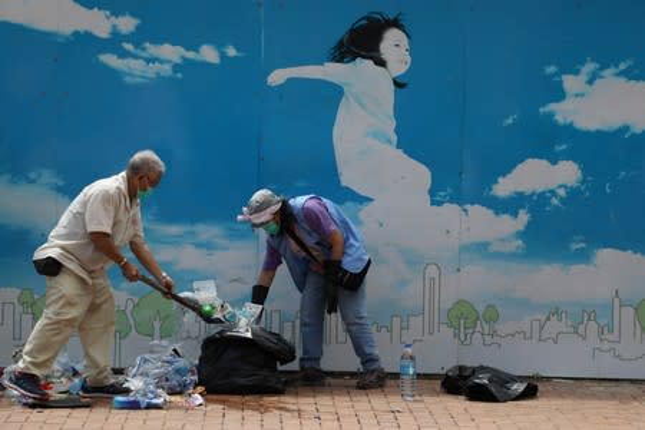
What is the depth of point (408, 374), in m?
7.992
